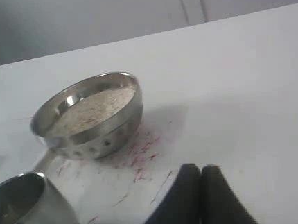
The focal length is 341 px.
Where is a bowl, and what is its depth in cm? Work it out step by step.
Location: (97, 137)
Endpoints: (45, 142), (141, 94)
Span in pixels = √((141 - 45)² + (142 - 94)²) = 107 px
Real span ≈ 12.5 cm
Distance from the camera = focal length · real span / span in pixels = 341 · 12.5 / 107 = 39.8 cm
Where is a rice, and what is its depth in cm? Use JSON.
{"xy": [93, 109], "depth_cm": 44.8}
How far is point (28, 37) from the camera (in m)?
1.19
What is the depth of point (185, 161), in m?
0.39
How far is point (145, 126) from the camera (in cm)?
47.6
